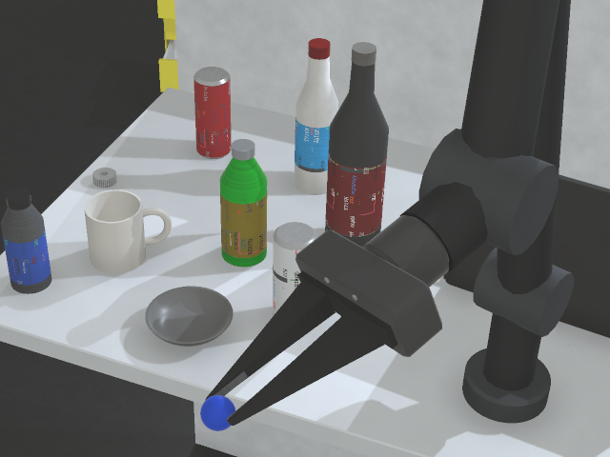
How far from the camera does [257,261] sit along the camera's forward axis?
1529 millimetres

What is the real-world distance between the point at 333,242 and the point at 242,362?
0.385 ft

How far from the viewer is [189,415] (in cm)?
257.0

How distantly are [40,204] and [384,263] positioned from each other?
2.496 meters

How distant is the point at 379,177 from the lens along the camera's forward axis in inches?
58.20

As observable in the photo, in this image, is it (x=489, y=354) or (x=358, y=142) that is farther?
(x=358, y=142)

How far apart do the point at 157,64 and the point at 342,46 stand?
2153 millimetres

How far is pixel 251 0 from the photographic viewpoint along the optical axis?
5.958 ft

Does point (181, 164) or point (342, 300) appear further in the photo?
point (181, 164)

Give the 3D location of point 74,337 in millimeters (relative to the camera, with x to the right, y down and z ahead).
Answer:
(-283, 134, 1408)

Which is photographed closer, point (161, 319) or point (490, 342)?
point (490, 342)

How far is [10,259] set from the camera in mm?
1445

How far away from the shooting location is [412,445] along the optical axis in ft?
4.198

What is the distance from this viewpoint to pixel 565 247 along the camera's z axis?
1.368 meters

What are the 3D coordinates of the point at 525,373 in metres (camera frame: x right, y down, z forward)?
(0.249, 0.164, 1.291)

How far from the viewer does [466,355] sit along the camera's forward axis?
1399 millimetres

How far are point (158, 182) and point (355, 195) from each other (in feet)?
1.132
